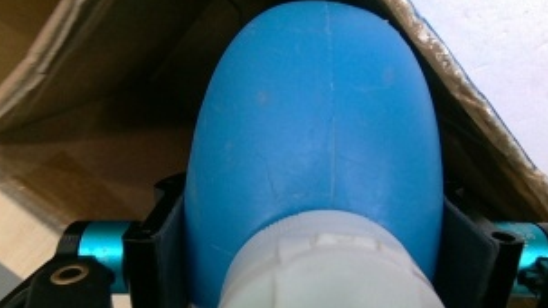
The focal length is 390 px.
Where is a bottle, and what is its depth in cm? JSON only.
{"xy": [313, 189], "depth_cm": 7.7}
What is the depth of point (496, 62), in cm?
24.0
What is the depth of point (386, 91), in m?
0.08
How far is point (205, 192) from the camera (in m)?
0.09
